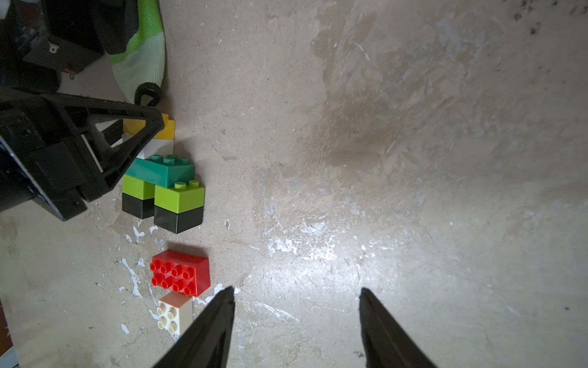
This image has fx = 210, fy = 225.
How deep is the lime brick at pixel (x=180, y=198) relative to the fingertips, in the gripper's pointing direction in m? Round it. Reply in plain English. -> Estimated 0.10 meters.
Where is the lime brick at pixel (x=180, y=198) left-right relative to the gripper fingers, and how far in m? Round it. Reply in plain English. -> Estimate: 0.10 meters to the left.
